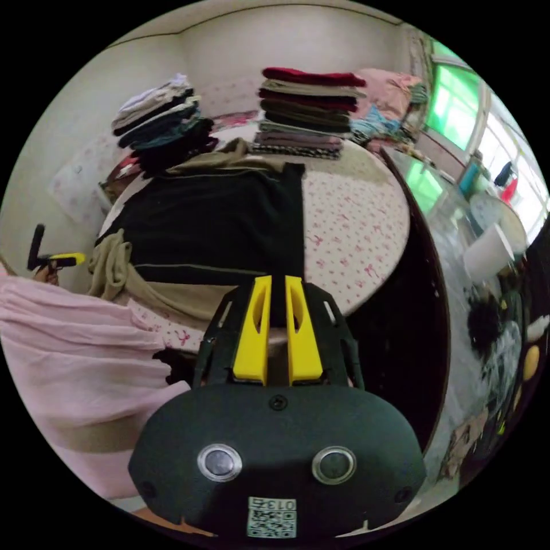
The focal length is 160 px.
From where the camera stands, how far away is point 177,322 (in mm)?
304

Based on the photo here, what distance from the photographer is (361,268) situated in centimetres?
33.8

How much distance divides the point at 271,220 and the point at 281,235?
5.5 cm

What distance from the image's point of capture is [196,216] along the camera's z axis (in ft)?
1.39

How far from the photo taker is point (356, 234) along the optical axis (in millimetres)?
381

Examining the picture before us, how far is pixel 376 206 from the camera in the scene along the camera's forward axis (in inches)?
17.00

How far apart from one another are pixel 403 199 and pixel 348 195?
0.25 meters

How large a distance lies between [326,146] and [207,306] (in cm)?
75.9

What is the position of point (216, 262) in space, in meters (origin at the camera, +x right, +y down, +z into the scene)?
(-0.136, -0.037, 0.355)

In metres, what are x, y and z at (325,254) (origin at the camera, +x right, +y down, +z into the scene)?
(0.114, -0.056, 0.358)

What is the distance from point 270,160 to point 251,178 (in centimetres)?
11.5

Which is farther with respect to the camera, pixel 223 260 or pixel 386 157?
pixel 386 157

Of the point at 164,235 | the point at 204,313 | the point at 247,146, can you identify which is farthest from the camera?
the point at 247,146

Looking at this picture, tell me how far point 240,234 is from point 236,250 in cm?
4.6

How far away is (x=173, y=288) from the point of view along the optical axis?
33.4 centimetres

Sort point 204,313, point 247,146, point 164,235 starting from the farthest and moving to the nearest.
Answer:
1. point 247,146
2. point 164,235
3. point 204,313

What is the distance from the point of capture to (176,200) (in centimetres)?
47.2

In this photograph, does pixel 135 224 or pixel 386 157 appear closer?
pixel 135 224

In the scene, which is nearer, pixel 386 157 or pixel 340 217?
pixel 340 217

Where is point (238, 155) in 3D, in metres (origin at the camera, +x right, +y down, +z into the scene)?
(-0.163, -0.537, 0.570)

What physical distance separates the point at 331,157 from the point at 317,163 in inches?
3.74

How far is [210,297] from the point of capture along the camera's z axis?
32.3 cm

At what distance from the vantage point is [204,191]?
1.570 ft
